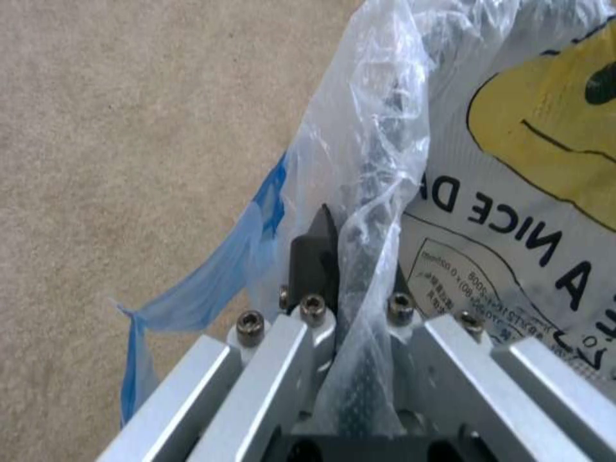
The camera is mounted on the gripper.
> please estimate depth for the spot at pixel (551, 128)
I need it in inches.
~6.3 in
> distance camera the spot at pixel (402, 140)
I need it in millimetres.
~106 mm
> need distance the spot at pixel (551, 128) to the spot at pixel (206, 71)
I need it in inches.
~19.2 in
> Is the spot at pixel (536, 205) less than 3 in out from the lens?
no
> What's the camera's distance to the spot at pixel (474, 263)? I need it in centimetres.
~22.0 cm
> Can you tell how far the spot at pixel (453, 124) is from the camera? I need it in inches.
~6.9 in
